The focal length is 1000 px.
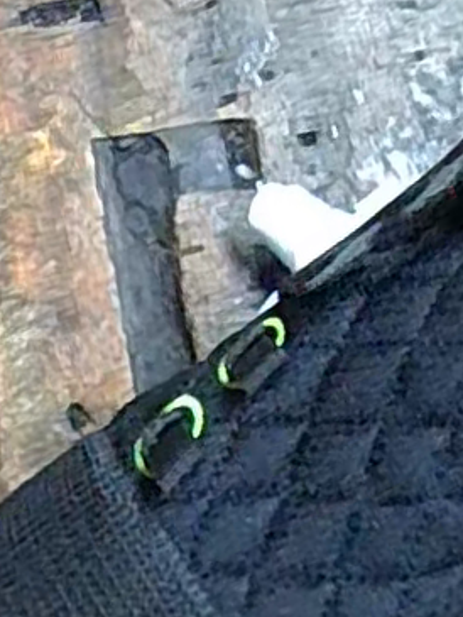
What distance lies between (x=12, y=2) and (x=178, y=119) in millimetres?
63

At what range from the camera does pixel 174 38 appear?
29.5cm

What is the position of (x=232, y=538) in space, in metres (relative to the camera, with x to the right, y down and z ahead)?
(0.000, 0.044, 0.200)

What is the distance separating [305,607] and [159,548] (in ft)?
0.099

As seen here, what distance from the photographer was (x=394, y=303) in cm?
19.1

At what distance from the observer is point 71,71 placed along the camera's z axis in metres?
0.290

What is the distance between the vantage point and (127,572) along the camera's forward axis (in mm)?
203

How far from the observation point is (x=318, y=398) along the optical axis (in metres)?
0.197

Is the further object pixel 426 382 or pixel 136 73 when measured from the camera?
pixel 136 73

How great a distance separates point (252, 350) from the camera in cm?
20.7

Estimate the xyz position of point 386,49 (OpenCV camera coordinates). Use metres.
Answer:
(0.047, -0.079, 0.299)

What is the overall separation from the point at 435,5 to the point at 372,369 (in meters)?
0.156

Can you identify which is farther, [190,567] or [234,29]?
[234,29]

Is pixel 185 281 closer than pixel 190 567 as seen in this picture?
No

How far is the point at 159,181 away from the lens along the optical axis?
0.286 meters

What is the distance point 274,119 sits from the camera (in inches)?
11.48

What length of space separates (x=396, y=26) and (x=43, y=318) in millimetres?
138

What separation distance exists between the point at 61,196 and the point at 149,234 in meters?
0.027

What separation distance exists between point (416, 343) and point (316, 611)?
0.174 ft

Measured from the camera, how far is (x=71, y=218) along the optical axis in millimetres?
280

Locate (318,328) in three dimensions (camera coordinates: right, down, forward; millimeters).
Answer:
(17, 4, 198)
